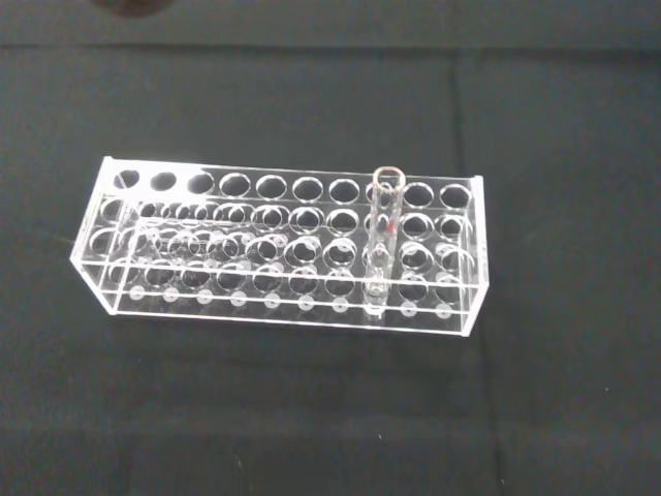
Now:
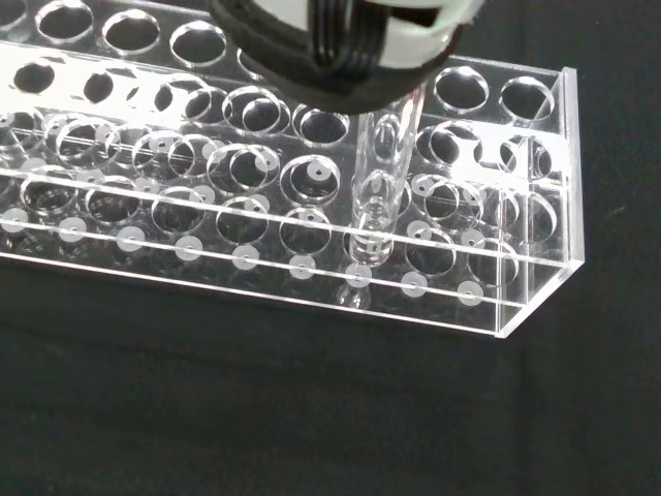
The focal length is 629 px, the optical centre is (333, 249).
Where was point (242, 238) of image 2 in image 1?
[303, 290]
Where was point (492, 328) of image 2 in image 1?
[459, 330]
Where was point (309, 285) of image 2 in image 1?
[345, 315]
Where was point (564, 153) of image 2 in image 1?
[477, 225]
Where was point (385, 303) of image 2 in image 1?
[393, 321]
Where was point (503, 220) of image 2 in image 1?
[454, 265]
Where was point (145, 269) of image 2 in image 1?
[248, 315]
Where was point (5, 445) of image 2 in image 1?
[186, 421]
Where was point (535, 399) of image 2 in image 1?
[488, 369]
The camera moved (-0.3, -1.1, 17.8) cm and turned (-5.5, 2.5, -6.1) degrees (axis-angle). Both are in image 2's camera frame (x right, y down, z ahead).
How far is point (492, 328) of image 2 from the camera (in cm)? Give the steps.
Same point in image 1: (459, 330)
Lens distortion: small
With the camera's turn undone = (459, 330) rotated by (5.5, -2.5, 6.1) degrees = (424, 280)
Parallax in x = 424 - 492 = -68 px
Pixels from centre = 424 - 333 = 91 px
Depth = (focal length * move right - pixels from centre * move ahead) / parallax = (629 * (-0.3) - 91 * 17.8) / (-68) = (-188.7 - 1619.8) / (-68) = -1808.5 / (-68) = 26.6 cm
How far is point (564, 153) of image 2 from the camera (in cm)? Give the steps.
Same point in image 1: (477, 225)
Lens distortion: small
With the camera's turn undone = (477, 225) rotated by (5.5, -2.5, 6.1) degrees = (454, 179)
Parallax in x = 454 - 564 = -110 px
Pixels from centre = 454 - 333 = 121 px
Depth = (focal length * move right - pixels from centre * move ahead) / parallax = (629 * (-0.3) - 121 * 17.8) / (-110) = (-188.7 - 2153.8) / (-110) = -2342.5 / (-110) = 21.3 cm
